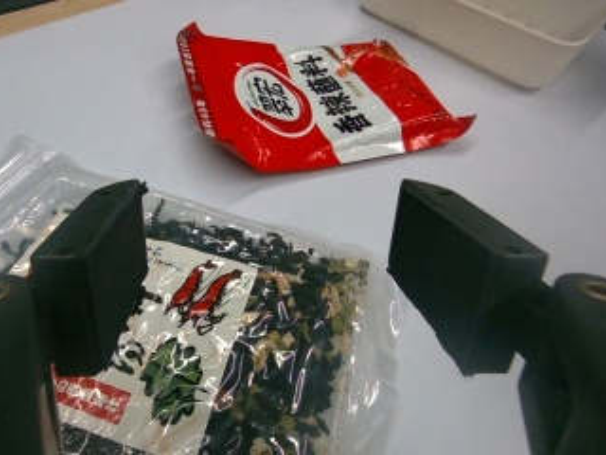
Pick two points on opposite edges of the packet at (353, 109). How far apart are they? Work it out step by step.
Actual size ≈ 22.3 cm
Edge pixels: (190, 93), (473, 121)
Size in pixels = √((473 − 190)² + (121 − 93)²) = 284 px
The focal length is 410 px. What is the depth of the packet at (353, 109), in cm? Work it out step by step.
Distance = focal length × actual size / size in pixels = 410 × 22.3 / 284 = 32.2 cm
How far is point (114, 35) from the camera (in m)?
0.39
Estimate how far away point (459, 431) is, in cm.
20.3
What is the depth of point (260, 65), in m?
0.35
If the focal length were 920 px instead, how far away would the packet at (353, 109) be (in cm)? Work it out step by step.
Distance = focal length × actual size / size in pixels = 920 × 22.3 / 284 = 72.2 cm
